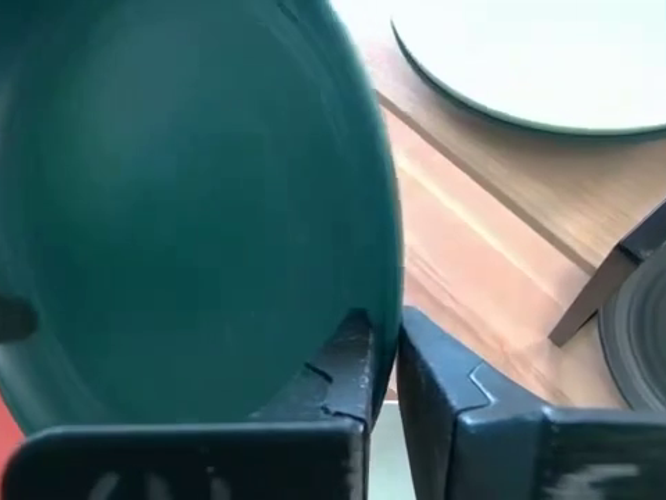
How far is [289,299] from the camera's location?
5.45 inches

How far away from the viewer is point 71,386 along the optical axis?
0.185 m

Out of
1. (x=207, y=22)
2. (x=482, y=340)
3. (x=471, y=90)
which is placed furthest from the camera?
(x=482, y=340)

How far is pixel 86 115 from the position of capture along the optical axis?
0.557 feet

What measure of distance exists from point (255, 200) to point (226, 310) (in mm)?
40

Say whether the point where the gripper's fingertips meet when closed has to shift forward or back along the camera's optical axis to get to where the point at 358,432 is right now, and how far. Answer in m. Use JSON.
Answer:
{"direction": "back", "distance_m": 0.073}

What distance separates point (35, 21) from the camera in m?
0.164

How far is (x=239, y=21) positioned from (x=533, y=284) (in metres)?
0.293

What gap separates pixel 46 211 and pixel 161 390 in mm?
91

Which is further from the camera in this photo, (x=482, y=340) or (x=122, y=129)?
(x=482, y=340)

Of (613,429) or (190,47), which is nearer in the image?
(613,429)

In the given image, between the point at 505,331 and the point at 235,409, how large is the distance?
242mm

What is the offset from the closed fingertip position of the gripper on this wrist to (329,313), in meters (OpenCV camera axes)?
(-0.013, -0.001, 0.020)

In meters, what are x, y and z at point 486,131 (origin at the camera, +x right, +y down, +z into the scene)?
(0.079, -0.061, 0.230)

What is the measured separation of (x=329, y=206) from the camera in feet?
0.401

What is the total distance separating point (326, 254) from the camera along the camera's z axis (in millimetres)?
127

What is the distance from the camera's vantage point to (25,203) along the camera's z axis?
19.1cm

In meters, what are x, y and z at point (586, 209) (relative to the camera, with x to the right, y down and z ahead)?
(0.116, -0.019, 0.204)

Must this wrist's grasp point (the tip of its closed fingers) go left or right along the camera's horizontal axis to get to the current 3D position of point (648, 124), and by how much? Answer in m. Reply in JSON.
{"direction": "right", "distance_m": 0.112}

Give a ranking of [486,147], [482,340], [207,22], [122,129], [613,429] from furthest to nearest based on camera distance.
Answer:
[482,340]
[486,147]
[122,129]
[207,22]
[613,429]

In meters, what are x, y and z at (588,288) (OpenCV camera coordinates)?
(0.120, 0.018, 0.208)

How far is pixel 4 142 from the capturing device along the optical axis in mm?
183

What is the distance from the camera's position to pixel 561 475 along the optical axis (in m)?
0.039

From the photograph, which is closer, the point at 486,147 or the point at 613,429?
the point at 613,429

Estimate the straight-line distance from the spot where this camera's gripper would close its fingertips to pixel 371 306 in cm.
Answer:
0.6

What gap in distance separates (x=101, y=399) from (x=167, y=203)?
0.087 m

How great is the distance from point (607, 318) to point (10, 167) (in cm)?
34.9
